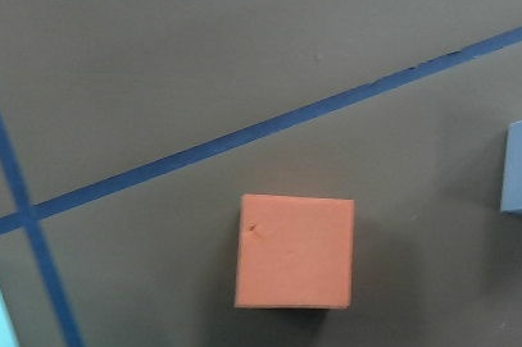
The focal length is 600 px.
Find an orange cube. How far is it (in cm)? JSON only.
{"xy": [296, 240], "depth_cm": 33.0}
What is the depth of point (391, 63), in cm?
41.0
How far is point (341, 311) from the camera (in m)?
0.388
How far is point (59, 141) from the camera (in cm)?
37.3
